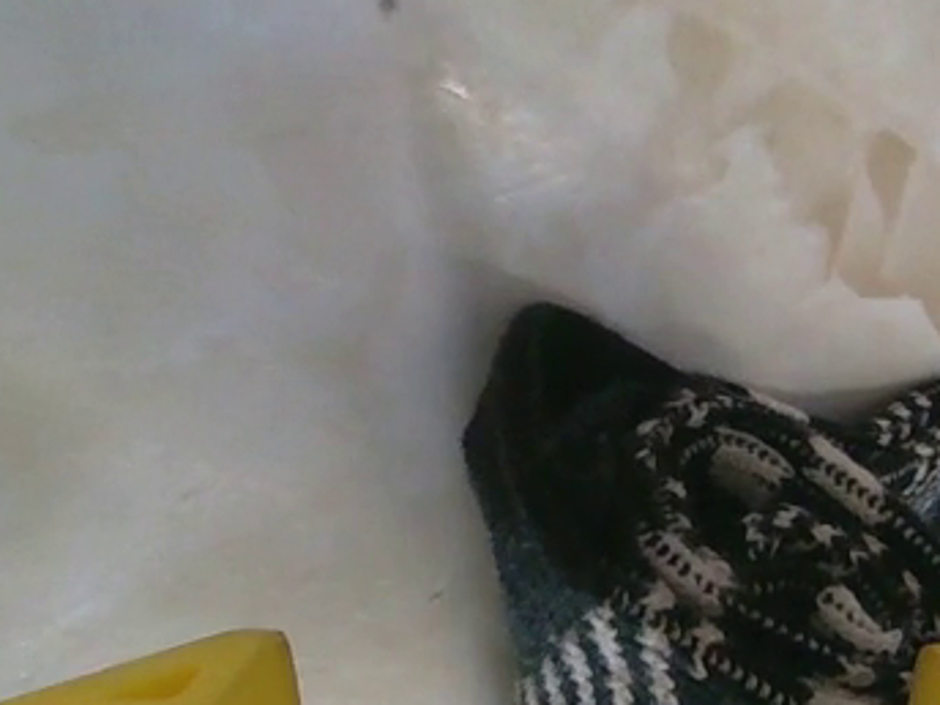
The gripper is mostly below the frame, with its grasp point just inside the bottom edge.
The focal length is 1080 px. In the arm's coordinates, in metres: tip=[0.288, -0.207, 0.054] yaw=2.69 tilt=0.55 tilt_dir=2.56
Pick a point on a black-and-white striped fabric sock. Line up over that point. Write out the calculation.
Black-and-white striped fabric sock: at (733, 572)
Where the gripper would land: (503, 558)
Offset right in the image ~ 0.017 m
Offset up in the image ~ 0.001 m
Image right, in the arm's axes = (cos(yaw), sin(yaw)) = (cos(2.69), sin(2.69)) = (-0.900, 0.436)
Image up, in the arm's axes = (-sin(yaw), cos(yaw)) = (-0.436, -0.900)
Move = offset right * image right + offset up * image up = 0.017 * (-0.900, 0.436) + 0.001 * (-0.436, -0.900) = (-0.016, 0.007) m
Goal = tip + move = (0.288, -0.207) + (-0.016, 0.007) = (0.272, -0.200) m
Distance to move = sqrt((-0.016)**2 + 0.007**2) = 0.017 m
Lined up before the move (within 0.02 m)? 0.017 < 0.02, so yes
